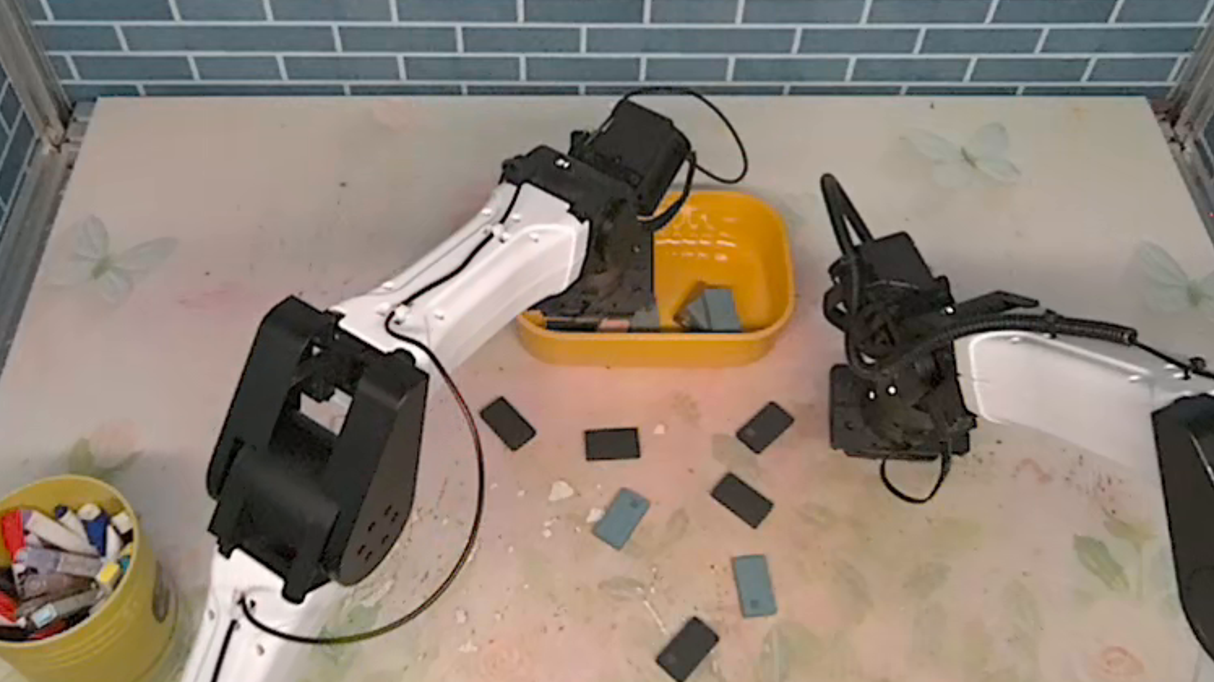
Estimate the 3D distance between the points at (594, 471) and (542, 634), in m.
0.139
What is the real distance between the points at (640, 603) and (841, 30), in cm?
59.9
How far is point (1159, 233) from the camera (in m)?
1.146
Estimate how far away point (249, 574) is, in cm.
61.5
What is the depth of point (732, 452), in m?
0.991
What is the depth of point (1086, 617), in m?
0.906
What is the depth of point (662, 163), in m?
0.843
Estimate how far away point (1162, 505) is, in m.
0.546
